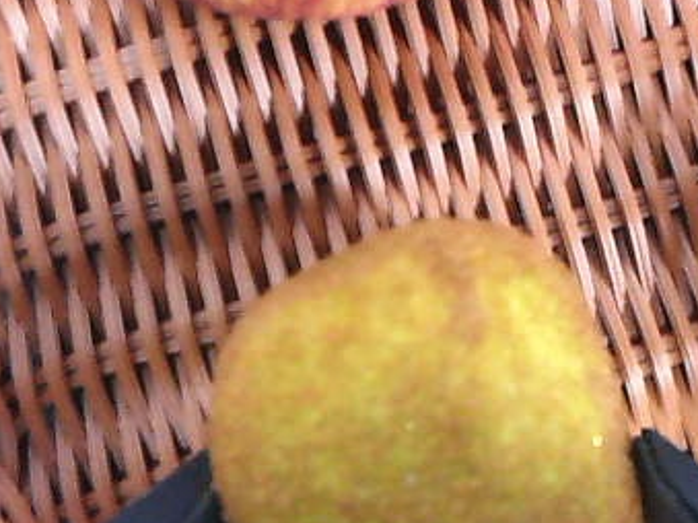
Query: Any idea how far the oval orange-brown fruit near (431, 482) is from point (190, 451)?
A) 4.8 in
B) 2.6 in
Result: B) 2.6 in
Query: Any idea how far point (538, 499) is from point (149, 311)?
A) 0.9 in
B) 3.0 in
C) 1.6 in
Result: B) 3.0 in
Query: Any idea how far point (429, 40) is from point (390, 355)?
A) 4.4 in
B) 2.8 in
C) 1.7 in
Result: B) 2.8 in
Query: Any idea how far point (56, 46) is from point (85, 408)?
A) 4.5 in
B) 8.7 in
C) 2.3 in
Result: C) 2.3 in
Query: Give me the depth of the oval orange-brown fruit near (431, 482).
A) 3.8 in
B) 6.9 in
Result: A) 3.8 in
